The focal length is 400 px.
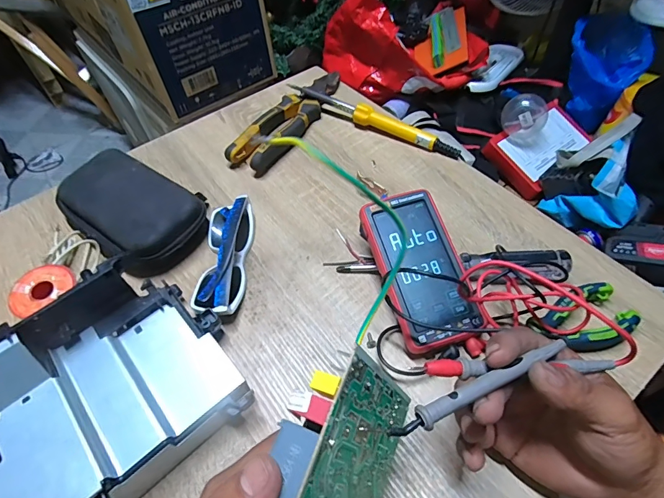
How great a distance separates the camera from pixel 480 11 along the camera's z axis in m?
1.146

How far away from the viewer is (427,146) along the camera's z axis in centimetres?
51.2

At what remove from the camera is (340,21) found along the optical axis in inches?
37.11

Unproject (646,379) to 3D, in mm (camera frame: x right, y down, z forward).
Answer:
(268, 111, 334)

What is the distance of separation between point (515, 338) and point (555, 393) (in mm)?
36

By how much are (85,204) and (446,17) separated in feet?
3.380

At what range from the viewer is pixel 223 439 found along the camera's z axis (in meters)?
0.330

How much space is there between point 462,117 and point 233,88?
55.3cm

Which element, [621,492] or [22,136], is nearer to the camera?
[621,492]

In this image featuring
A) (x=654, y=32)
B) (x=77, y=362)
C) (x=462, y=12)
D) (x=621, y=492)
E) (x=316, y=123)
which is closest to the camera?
(x=621, y=492)

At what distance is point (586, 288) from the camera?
1.203ft

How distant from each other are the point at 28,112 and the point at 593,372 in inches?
90.88

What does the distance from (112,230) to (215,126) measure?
0.237 metres

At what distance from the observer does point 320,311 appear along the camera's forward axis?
0.393 m

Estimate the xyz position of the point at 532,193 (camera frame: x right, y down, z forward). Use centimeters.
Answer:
(44.7, -12.4, 88.0)

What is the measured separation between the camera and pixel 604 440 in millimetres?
235

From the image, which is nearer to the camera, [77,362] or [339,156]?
[77,362]

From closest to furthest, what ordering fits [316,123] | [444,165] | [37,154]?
[444,165], [316,123], [37,154]

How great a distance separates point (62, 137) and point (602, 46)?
1.946 metres

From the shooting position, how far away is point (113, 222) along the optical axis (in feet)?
1.327

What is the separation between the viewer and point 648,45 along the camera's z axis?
841 millimetres

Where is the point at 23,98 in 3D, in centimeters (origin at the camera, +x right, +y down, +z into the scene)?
(-148.0, -72.4, 194.6)

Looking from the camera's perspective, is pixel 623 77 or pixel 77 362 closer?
pixel 77 362
